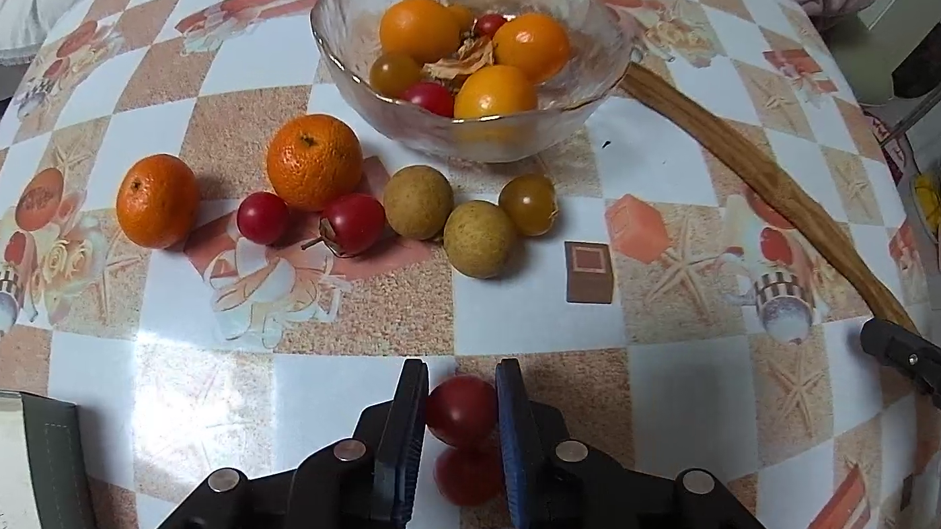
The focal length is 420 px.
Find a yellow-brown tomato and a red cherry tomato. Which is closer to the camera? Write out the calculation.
Yellow-brown tomato: pixel (527, 204), depth ~ 14.6 cm
Red cherry tomato: pixel (460, 409), depth ~ 11.4 cm
Comparison: 11.4 < 14.6
Closer to the camera: red cherry tomato
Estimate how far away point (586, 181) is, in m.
0.173
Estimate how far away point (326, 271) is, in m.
0.150
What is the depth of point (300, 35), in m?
0.193
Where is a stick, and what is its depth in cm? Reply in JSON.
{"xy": [774, 184], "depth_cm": 17.6}
